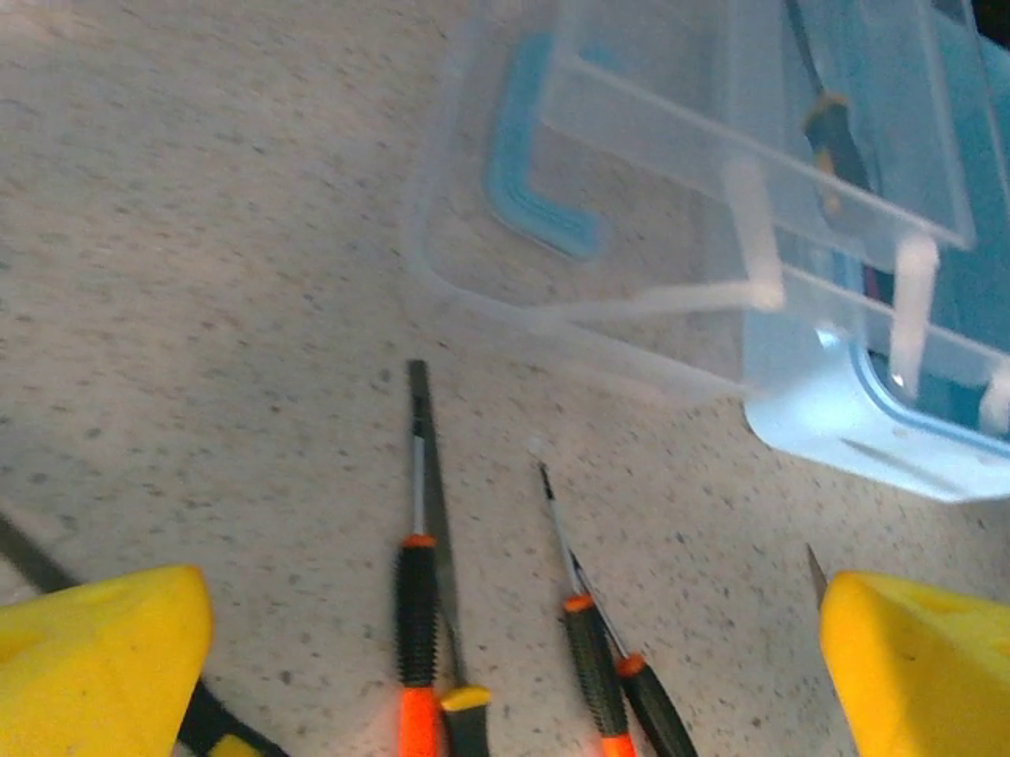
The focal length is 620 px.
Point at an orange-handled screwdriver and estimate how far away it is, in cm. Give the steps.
Pixel: (415, 566)
Edge pixels: (396, 577), (434, 577)
Apparent span = 434 - 396 = 38 px
Physical span ≈ 1.3 cm
Distance from the camera = focal length · physical span / apparent span = 620 · 1.3 / 38 = 21.2 cm
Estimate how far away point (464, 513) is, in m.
0.224
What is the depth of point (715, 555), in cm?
25.5
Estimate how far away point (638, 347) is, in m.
0.279
